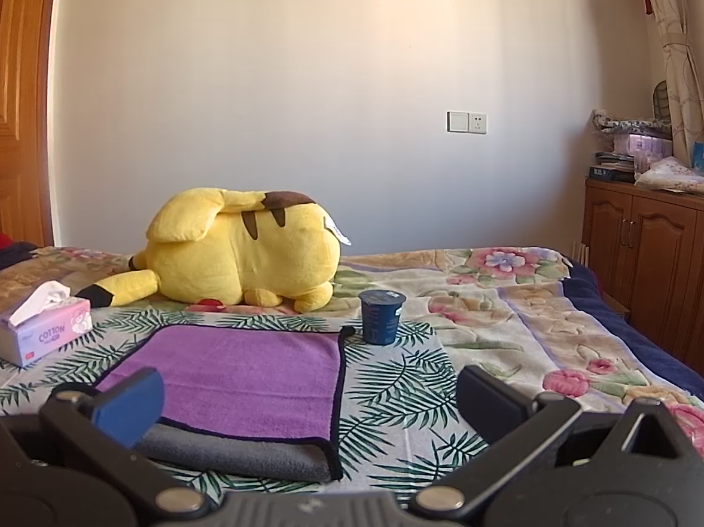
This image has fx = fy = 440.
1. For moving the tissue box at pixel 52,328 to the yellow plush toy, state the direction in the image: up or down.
up
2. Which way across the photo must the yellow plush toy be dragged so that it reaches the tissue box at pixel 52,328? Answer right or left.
left
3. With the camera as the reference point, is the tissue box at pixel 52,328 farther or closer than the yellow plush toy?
closer
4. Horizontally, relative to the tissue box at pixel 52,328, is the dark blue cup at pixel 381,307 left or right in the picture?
right
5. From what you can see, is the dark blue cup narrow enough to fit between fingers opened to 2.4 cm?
nope
